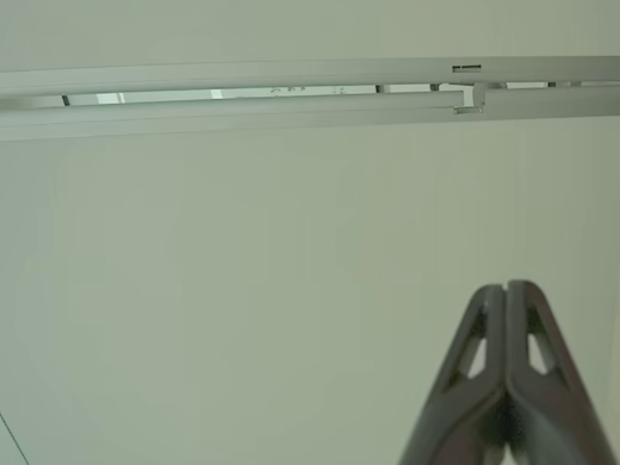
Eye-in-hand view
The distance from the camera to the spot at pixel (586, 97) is 68 centimeters.
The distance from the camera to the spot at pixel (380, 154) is 78 centimeters.
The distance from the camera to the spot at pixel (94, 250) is 92 centimeters.
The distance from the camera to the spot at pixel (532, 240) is 78 centimeters.
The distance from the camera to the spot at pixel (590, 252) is 77 centimeters.
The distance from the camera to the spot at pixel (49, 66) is 84 centimeters.
